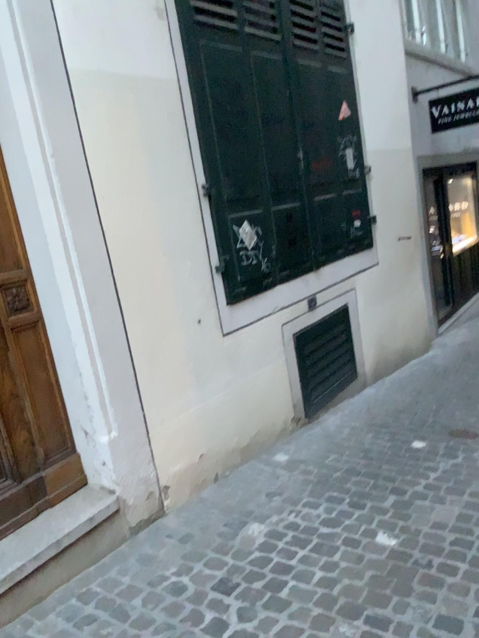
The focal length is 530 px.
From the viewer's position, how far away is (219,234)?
3031 mm

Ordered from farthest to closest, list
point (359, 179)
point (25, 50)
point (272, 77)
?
point (359, 179)
point (272, 77)
point (25, 50)

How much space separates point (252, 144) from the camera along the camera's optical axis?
3.28m

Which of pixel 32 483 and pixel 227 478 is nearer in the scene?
pixel 32 483

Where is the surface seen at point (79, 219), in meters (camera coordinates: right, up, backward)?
(-0.69, 0.40, -2.29)

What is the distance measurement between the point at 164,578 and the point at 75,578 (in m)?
0.38

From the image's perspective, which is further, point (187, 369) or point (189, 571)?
point (187, 369)

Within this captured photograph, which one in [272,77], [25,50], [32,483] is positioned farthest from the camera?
[272,77]

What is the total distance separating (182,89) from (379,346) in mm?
2959

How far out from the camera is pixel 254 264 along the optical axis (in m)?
3.30

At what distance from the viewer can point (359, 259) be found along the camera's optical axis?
4516 mm

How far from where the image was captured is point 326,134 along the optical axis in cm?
409

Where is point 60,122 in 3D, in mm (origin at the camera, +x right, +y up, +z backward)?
(-742, 790, -2193)

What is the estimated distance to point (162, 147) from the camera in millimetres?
2674

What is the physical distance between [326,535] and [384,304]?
9.67 ft

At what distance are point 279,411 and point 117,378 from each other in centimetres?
141

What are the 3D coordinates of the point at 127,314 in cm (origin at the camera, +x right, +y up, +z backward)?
(-52, -1, -248)

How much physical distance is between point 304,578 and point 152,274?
150 centimetres

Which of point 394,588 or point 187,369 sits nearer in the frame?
point 394,588

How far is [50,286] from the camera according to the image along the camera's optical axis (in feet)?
7.68

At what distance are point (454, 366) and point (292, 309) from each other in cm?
207

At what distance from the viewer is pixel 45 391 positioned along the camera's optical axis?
239 cm

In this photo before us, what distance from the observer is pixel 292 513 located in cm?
255
